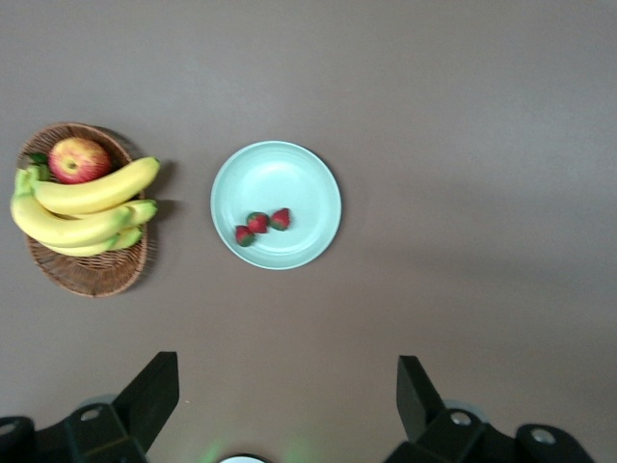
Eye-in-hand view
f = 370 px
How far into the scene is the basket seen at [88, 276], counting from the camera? That's 632 mm.
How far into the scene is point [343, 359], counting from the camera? That's 655 mm.
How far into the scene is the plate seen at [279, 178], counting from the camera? That's 582 mm.
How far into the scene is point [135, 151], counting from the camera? That's 590 mm.
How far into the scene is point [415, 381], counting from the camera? That's 128 mm.
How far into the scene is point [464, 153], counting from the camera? That's 558 mm.
